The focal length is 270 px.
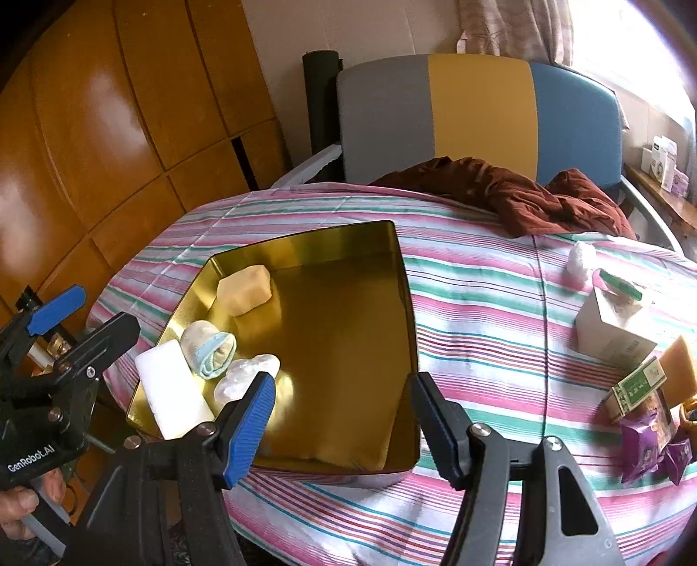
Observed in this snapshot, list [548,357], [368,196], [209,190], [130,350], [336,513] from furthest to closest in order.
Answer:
1. [209,190]
2. [368,196]
3. [130,350]
4. [548,357]
5. [336,513]

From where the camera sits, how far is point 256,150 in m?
1.14

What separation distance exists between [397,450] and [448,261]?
23.6 centimetres

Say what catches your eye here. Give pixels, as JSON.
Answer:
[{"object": "small green-and-white carton", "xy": [638, 385]}, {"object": "white box", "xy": [610, 322]}]

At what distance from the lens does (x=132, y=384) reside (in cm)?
29.1

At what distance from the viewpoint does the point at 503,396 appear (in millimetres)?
190

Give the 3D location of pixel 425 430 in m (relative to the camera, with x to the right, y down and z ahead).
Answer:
(0.032, 0.049, 0.094)

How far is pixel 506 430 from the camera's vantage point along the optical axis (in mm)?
169

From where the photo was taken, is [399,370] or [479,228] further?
[479,228]

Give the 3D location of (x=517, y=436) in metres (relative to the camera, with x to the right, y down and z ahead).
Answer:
(0.140, 0.104, 0.162)

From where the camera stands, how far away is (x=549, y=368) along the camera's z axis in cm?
19.3

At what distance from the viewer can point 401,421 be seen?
0.669 ft

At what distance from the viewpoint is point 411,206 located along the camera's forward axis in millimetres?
434

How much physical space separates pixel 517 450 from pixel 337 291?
0.28 metres

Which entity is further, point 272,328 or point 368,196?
point 368,196

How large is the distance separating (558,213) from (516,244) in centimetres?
12.2

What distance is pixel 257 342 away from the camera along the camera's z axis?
11.75 inches

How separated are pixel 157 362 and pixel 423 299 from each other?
0.963 ft
